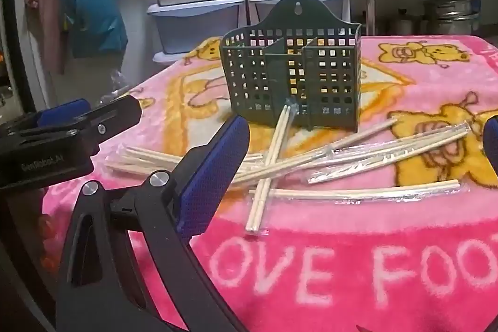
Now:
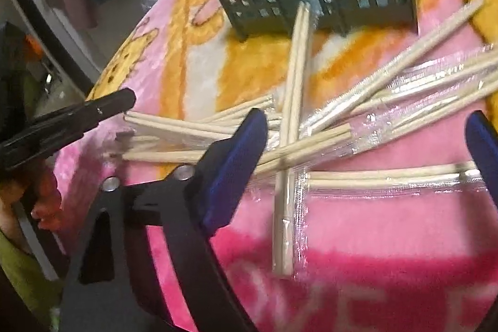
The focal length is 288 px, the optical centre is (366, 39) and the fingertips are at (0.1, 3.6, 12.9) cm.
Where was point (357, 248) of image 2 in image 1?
[311, 228]
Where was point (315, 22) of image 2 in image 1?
[293, 118]
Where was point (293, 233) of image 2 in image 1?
[262, 213]
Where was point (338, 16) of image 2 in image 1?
[308, 117]
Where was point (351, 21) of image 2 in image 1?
[316, 121]
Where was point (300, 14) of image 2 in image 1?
[283, 112]
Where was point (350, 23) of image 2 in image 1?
[315, 123]
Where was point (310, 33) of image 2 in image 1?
[288, 124]
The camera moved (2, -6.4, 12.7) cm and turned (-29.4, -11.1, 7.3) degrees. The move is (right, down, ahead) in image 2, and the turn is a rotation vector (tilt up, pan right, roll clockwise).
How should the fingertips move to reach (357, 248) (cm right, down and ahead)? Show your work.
In image 1: (311, 228)
Lens distortion: significant, but it mostly cancels in the depth
Without the rotation = (311, 228) rotated by (29.4, 11.1, -7.3) degrees = (384, 59)
Shift in y = 59 - 248 = -189 px
Pixels from centre = 59 - 39 = 20 px
Depth = (focal length · move down - pixels from centre · move ahead) / shift = (288 · (-6.4) - 20 · 12.7) / (-189) = (-1843.2 - 254) / (-189) = -2097.2 / (-189) = 11.1 cm
Right of the camera ≈ -0.4 cm
Down from the camera ≈ 10.0 cm
From the fingertips = (right, down, depth) - fingertips = (-0.4, 10.0, 11.1) - (0.1, 3.6, 12.9) = (-0.5, 6.4, -1.8) cm
Between the fingers? no
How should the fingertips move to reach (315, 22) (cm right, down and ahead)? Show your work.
In image 1: (293, 118)
Lens distortion: too large to triangulate
Depth by eye ≈ 23.1 cm
Right of the camera = (x - centre x) · depth / focal length = (315 - 366) · 23.1 / 288 = -4.1 cm
Down from the camera = (y - centre y) · depth / focal length = (22 - 39) · 23.1 / 288 = -1.4 cm
From the fingertips = (right, down, depth) - fingertips = (-4.1, -1.4, 23.1) - (0.1, 3.6, 12.9) = (-4.2, -5.0, 10.2) cm
Between the fingers? no
